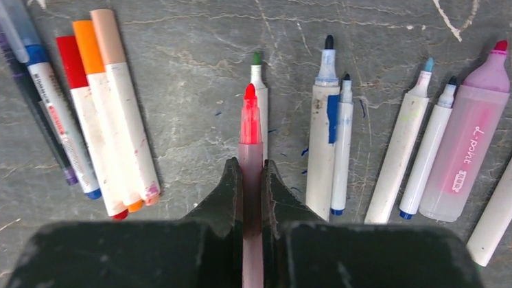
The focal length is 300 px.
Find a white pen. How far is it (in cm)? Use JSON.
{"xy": [442, 110], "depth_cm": 16.2}
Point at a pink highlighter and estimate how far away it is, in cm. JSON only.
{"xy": [482, 96], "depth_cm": 15.2}
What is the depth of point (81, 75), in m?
0.178
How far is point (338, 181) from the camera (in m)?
0.177
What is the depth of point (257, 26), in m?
0.167
